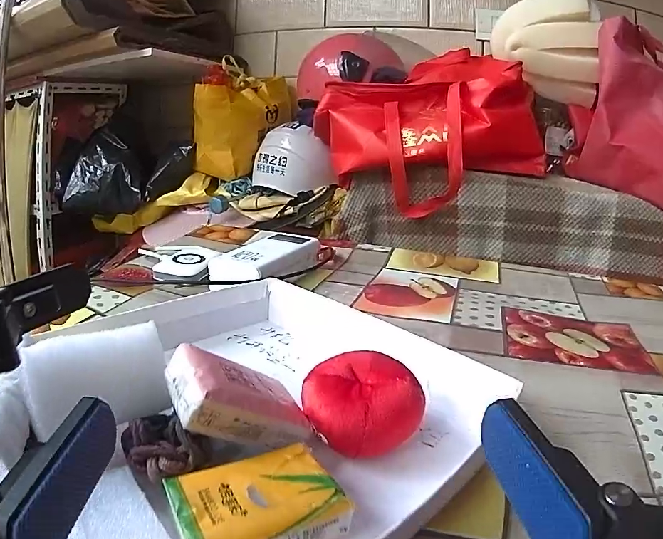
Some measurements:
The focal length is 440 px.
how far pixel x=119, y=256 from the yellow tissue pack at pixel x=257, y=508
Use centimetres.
Approximately 96.0 centimetres.
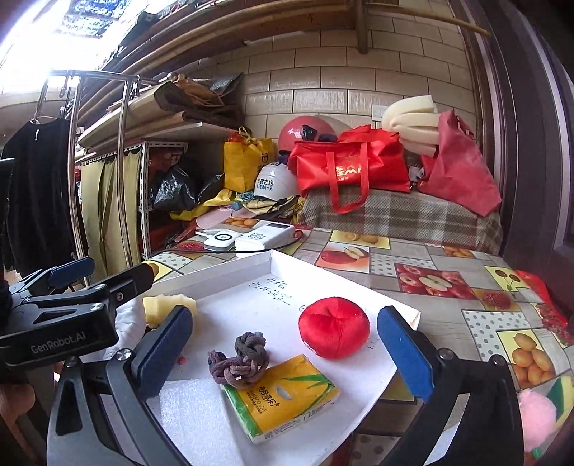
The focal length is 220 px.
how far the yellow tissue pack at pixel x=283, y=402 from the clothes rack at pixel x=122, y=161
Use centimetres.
Approximately 91.9 centimetres.
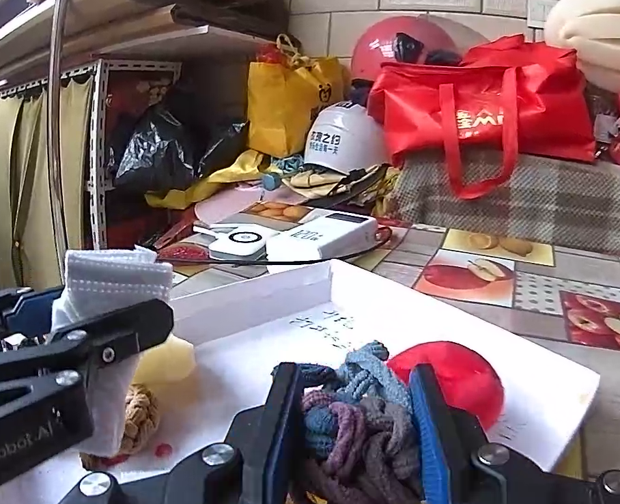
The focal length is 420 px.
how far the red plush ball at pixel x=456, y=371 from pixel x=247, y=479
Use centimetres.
Approximately 16.0 centimetres.
